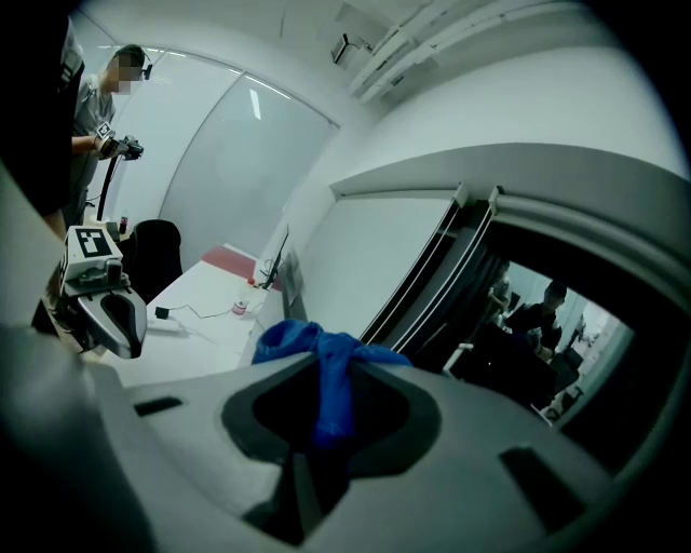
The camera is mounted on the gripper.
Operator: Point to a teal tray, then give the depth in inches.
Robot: I can't answer that: there isn't a teal tray in the photo.
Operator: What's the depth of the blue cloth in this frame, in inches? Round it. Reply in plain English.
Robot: The camera sees the blue cloth at a depth of 4in.
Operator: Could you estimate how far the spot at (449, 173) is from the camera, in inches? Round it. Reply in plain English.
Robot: In this image, the depth of the spot at (449, 173) is roughly 18in.
